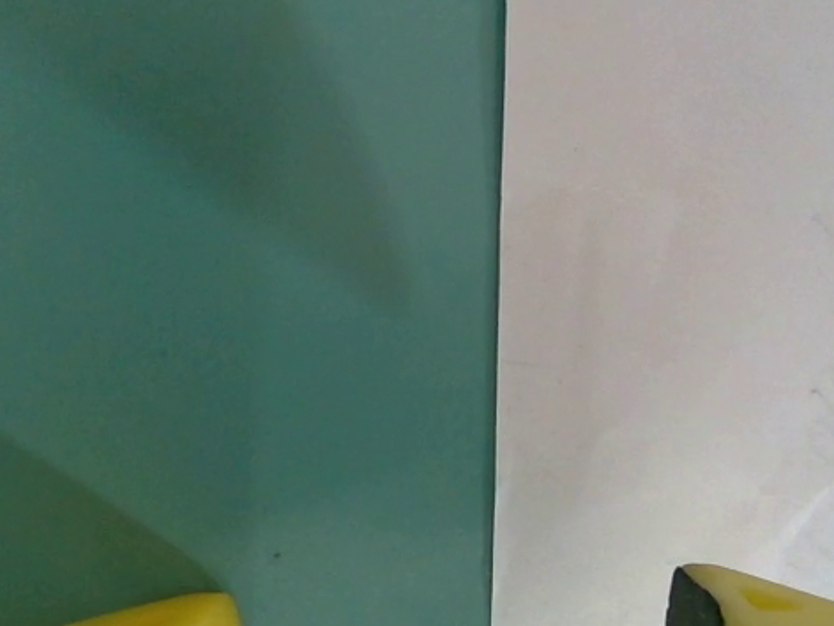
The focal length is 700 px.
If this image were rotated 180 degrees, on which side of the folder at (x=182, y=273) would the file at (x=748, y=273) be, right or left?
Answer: Left
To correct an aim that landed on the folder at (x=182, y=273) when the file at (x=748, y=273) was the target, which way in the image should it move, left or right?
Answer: Right
